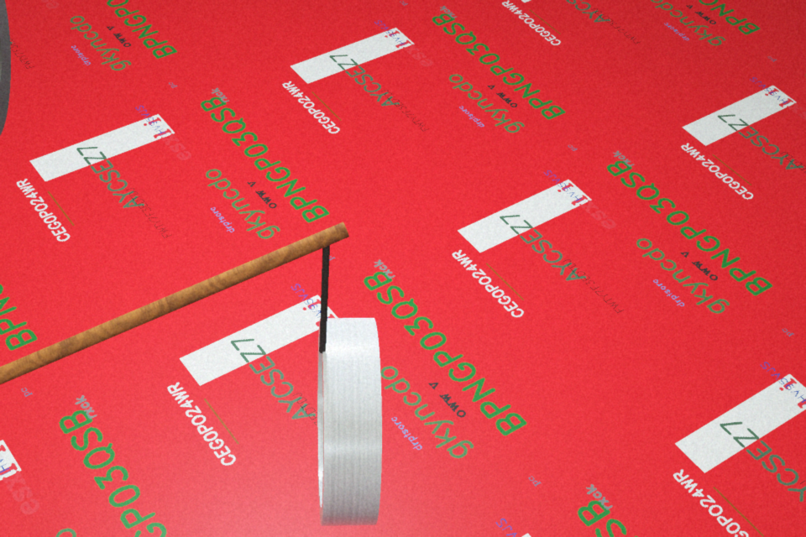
1. Hey, which is nearer the camera, the spot at pixel (552,441) or the spot at pixel (643,66)?
the spot at pixel (552,441)
2. Along the viewing direction, how far away is the spot at pixel (332,427)? Round it.
0.54 metres
3. What distance is the spot at pixel (348,53) from the camera at? Round it.
1.16 metres
4. Measure the spot at pixel (332,427) to the spot at pixel (107,494), straight line. Round it.
0.33 metres
5. Which one's further back, the spot at pixel (494,130) or the spot at pixel (107,494)?
the spot at pixel (494,130)
6. Can you measure the spot at pixel (643,66) to the spot at pixel (494,130)? Round it.
0.17 metres
7. Checking: how far is the spot at pixel (336,381) from my camera right now? Round it.
0.55 metres
